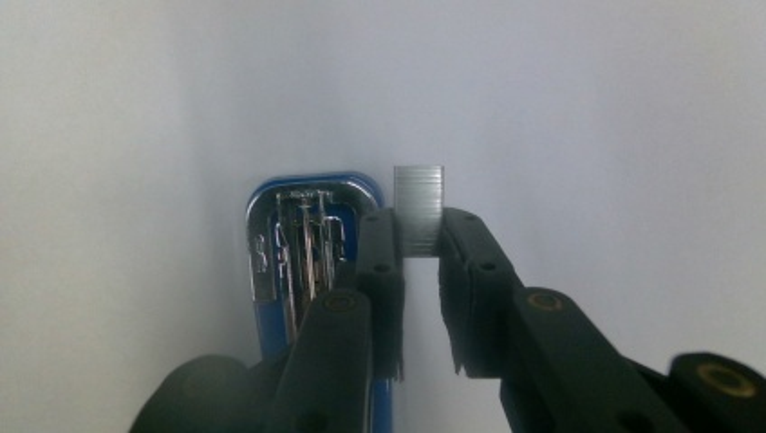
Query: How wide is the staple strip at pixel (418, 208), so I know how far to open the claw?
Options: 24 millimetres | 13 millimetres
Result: 13 millimetres
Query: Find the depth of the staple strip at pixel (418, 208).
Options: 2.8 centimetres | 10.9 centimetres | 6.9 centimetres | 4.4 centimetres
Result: 10.9 centimetres
